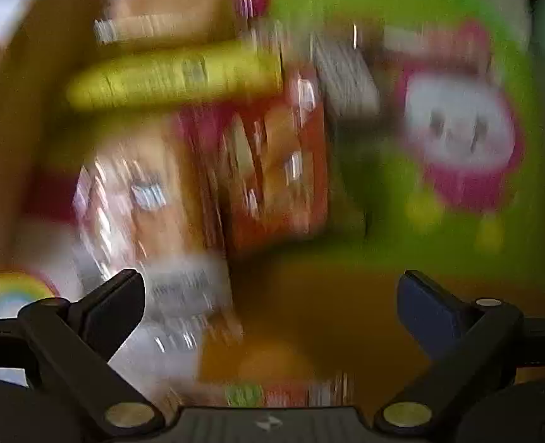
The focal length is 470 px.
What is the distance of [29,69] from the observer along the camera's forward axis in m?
0.210

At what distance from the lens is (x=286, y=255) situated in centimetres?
21.1

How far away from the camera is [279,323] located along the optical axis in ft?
0.656

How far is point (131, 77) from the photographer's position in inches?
8.94

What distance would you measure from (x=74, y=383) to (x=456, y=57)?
25.7 cm

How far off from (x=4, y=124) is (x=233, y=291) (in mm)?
136

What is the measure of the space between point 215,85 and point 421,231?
12.0 centimetres

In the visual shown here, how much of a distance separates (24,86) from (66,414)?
0.205m

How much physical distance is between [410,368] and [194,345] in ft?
0.307

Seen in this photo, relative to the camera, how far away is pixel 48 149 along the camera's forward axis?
23.9 centimetres

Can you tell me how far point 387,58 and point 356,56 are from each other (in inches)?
0.75

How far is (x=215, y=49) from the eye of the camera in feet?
0.759

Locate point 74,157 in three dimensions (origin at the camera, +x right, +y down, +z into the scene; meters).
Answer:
(-0.107, -0.033, 0.237)

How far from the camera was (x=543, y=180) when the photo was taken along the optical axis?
0.229m

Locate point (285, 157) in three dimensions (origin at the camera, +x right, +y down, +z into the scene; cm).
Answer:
(0.5, -2.7, 19.8)

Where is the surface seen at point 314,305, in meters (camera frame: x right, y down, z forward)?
(0.018, 0.037, 0.203)

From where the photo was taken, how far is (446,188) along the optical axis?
220 mm

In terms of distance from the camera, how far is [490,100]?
0.238 meters
